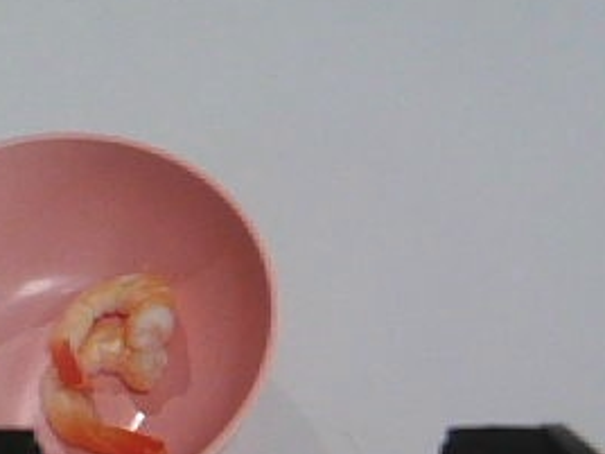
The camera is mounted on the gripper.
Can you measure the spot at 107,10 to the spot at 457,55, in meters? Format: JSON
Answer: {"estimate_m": 0.154}
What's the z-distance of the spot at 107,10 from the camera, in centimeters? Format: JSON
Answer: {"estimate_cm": 48.5}
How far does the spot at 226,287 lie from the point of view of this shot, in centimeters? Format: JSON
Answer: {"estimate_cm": 36.3}
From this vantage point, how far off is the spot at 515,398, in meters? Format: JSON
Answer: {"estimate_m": 0.386}
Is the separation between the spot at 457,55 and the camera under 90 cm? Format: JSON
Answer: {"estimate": true}
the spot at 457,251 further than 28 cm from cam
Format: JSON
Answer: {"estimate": true}
